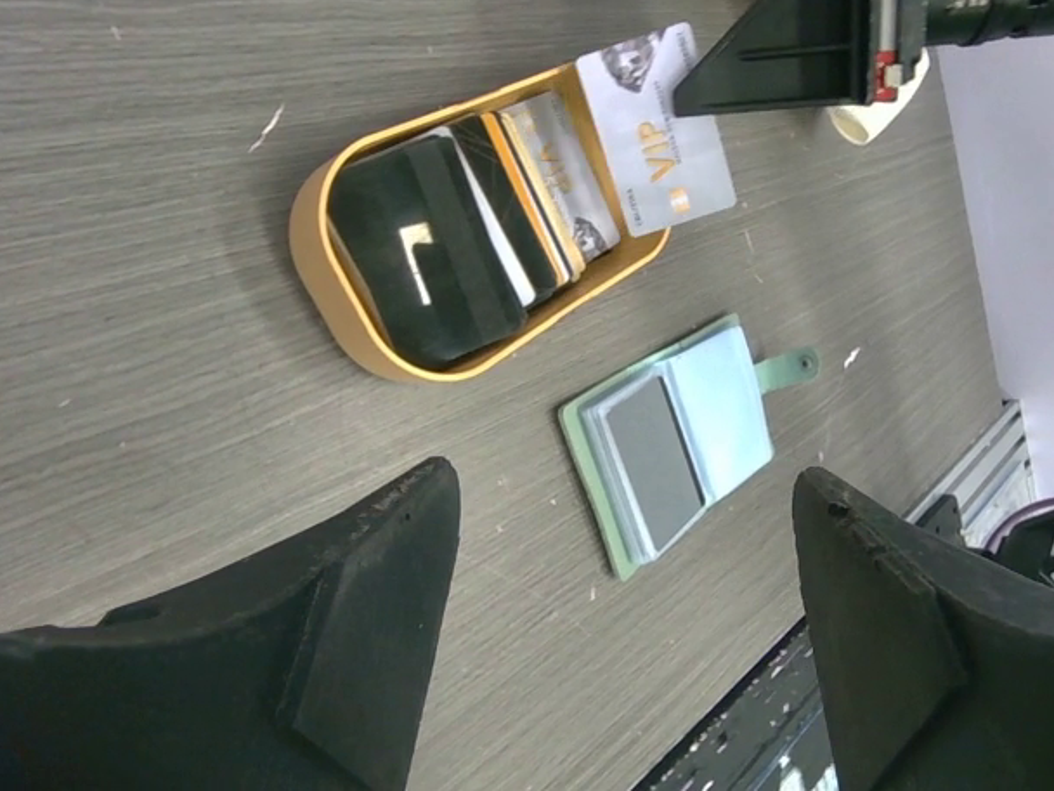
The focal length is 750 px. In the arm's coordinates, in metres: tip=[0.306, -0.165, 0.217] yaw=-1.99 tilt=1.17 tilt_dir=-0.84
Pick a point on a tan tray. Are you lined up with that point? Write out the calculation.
Tan tray: pixel (366, 344)
Spot straight below the gripper: (276, 471)
Offset right in the image ≈ 0.021 m
Offset up in the image ≈ 0.049 m
Image right, in the arm's axes = (cos(yaw), sin(yaw)) = (cos(-1.99), sin(-1.99)) = (-0.407, -0.913)
Image up, in the arm's axes = (-sin(yaw), cos(yaw)) = (0.913, -0.407)
Move = offset right * image right + offset up * image up = 0.021 * (-0.407, -0.913) + 0.049 * (0.913, -0.407) = (0.036, -0.039) m
Target = tip + move = (0.306, -0.165) + (0.036, -0.039) = (0.342, -0.204) m
Distance to move = sqrt(0.036^2 + (-0.039)^2) = 0.053 m
Lined up (within 0.02 m)? 0.053 >= 0.02, so no
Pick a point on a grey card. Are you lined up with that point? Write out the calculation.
Grey card: pixel (647, 436)
Spot straight below the gripper: (276, 471)
Offset right in the image ≈ 0.191 m
Offset up in the image ≈ 0.019 m
Image right, in the arm's axes = (cos(yaw), sin(yaw)) = (cos(-1.99), sin(-1.99)) = (-0.407, -0.913)
Image up, in the arm's axes = (-sin(yaw), cos(yaw)) = (0.913, -0.407)
Move = offset right * image right + offset up * image up = 0.191 * (-0.407, -0.913) + 0.019 * (0.913, -0.407) = (-0.060, -0.182) m
Target = tip + move = (0.306, -0.165) + (-0.060, -0.182) = (0.246, -0.347) m
Distance to move = sqrt((-0.060)^2 + (-0.182)^2) = 0.192 m
Lined up (within 0.02 m)? 0.192 >= 0.02, so no
